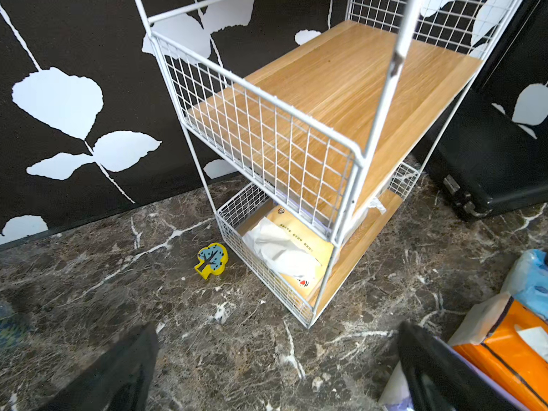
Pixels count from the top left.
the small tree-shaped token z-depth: 39.5 cm.
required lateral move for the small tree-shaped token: Left.
